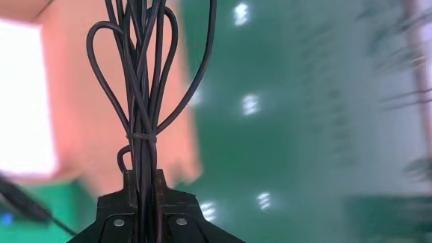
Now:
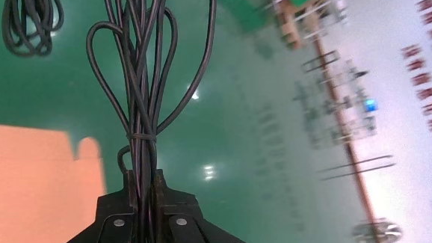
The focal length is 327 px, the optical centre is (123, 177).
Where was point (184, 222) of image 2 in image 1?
on the gripper
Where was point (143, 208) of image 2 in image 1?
on the gripper
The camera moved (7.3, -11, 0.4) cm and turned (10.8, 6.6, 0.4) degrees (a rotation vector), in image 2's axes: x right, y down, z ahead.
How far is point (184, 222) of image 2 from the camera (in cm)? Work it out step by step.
Same point in image 1: it moves with the camera, so can't triangulate
Depth by eye ≈ 11.5 cm
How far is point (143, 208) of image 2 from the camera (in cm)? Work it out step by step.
Same point in image 1: it moves with the camera, so can't triangulate
Depth by eye ≈ 13.9 cm
